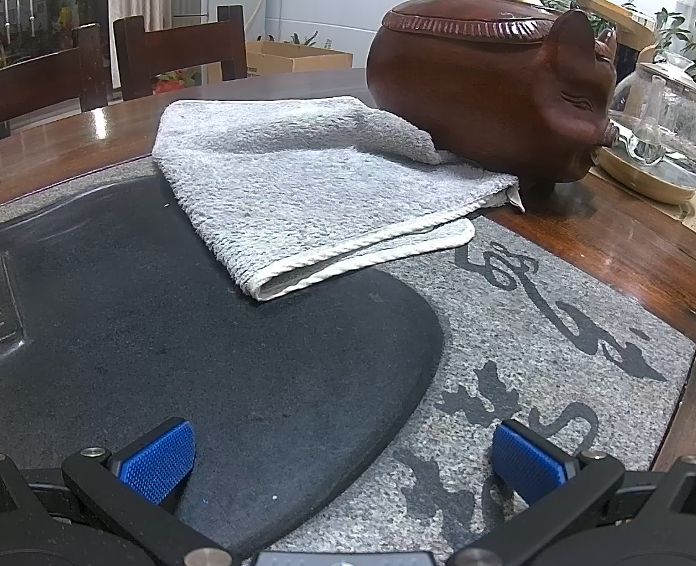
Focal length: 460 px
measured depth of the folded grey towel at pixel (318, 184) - 0.29 metres
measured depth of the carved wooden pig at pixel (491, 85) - 0.29 metres
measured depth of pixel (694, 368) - 0.19 metres
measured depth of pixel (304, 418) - 0.16 metres
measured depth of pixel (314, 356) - 0.18 metres
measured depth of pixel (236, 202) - 0.26 metres
